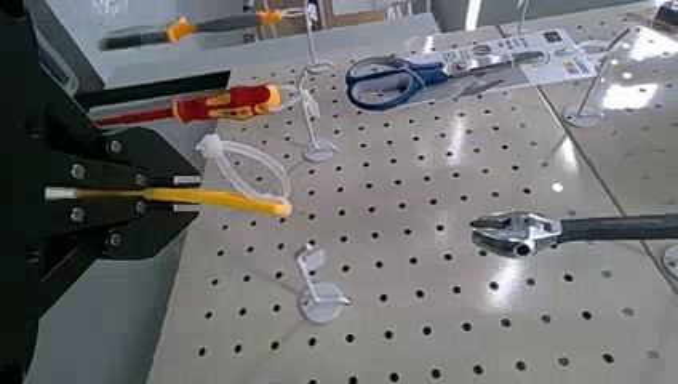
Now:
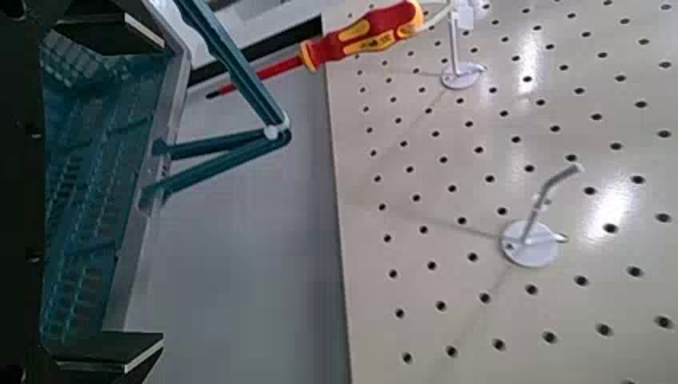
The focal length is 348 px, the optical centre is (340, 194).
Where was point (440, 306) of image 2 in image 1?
[237, 349]
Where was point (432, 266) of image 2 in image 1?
[243, 312]
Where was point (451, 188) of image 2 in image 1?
[280, 245]
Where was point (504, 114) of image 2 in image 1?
[340, 190]
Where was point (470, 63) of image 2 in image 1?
[330, 142]
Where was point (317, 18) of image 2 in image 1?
[226, 73]
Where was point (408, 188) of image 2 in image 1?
[247, 239]
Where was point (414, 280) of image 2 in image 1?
[224, 323]
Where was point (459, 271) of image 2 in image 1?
[262, 319]
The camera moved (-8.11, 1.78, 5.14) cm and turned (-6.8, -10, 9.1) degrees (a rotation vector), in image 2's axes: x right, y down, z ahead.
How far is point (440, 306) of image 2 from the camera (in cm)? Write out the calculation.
In image 1: (237, 349)
Lens distortion: small
With the camera's turn undone = (237, 349) rotated by (6.8, 10, -9.1) degrees = (324, 307)
Parallax in x = 324 - 440 = -116 px
Pixels from centre = 324 - 340 = -16 px
Depth = (focal length * move right - pixels from centre * move ahead) / parallax = (348 * (-8.11) - (-16) * 5.14) / (-116) = (-2822.28 - (-82.24)) / (-116) = -2740.04 / (-116) = 23.6 cm
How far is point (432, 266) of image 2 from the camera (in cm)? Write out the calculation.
In image 1: (243, 312)
Lens distortion: small
With the camera's turn undone = (243, 312) rotated by (6.8, 10, -9.1) degrees = (323, 273)
Parallax in x = 323 - 432 = -109 px
Pixels from centre = 323 - 340 = -17 px
Depth = (focal length * move right - pixels from centre * move ahead) / parallax = (348 * (-8.11) - (-17) * 5.14) / (-109) = (-2822.28 - (-87.38)) / (-109) = -2734.9 / (-109) = 25.1 cm
